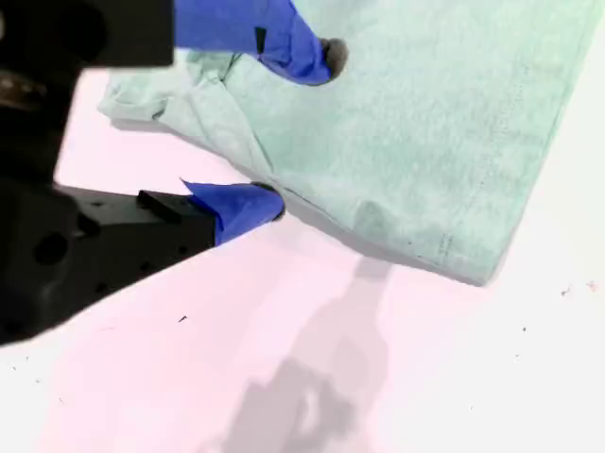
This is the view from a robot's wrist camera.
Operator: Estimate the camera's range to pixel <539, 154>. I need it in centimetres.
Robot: 11.3 centimeters
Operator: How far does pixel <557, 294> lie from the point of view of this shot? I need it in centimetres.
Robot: 10.7 centimeters
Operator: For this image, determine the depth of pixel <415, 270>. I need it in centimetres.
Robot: 12.7 centimeters
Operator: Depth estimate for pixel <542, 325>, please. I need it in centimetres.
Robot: 10.7 centimeters
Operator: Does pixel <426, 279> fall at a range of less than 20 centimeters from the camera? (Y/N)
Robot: Y
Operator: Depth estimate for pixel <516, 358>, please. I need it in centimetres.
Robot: 10.8 centimeters
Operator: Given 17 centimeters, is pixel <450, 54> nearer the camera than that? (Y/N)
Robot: Y
